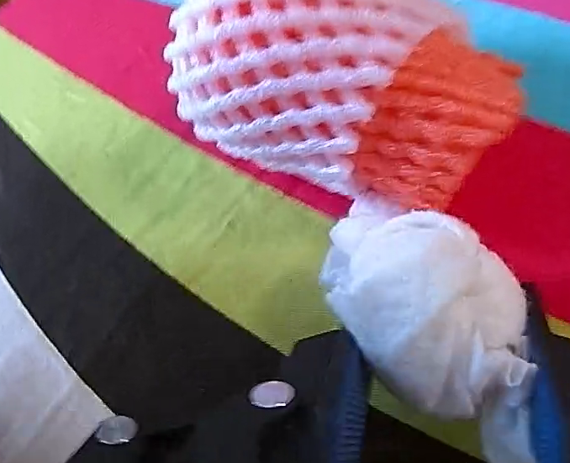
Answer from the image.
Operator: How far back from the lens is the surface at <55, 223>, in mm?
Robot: 188 millimetres
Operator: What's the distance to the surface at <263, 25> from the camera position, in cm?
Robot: 11.4 centimetres
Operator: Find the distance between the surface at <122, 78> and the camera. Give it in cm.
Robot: 23.2 centimetres
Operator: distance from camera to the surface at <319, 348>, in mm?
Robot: 101 millimetres
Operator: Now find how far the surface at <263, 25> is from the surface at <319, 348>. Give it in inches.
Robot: 2.8 inches
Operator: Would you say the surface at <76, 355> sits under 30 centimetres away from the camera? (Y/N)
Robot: Y
